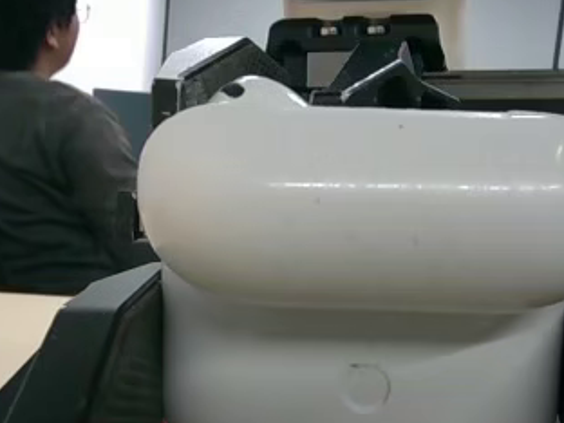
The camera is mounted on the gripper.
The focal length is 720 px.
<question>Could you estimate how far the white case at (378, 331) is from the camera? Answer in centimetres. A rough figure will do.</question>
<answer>8 cm</answer>
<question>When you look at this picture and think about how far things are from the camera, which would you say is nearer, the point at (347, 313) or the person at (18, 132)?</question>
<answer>The point at (347, 313)</answer>
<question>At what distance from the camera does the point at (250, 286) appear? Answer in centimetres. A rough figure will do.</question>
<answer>8 cm</answer>
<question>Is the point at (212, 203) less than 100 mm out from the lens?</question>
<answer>Yes</answer>
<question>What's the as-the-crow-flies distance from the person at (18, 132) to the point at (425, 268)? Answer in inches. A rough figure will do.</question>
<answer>38 in</answer>
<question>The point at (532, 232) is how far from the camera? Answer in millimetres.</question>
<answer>73 mm</answer>
